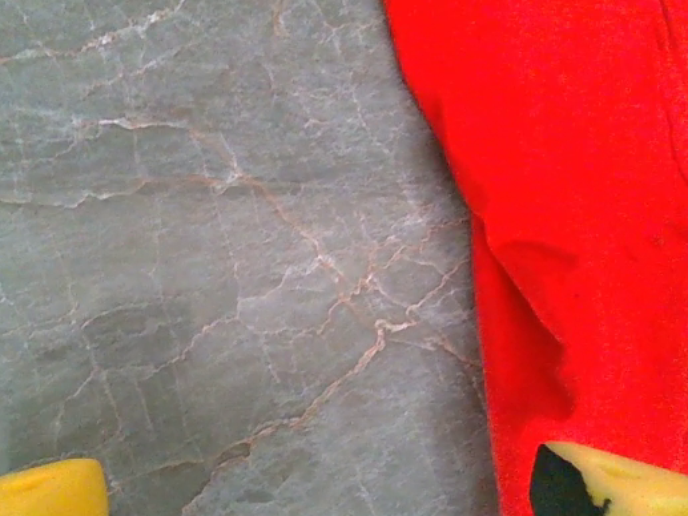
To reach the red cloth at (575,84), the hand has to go right.
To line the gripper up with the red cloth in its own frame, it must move 5.3 cm up.
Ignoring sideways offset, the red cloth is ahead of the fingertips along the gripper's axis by 13.8 cm.
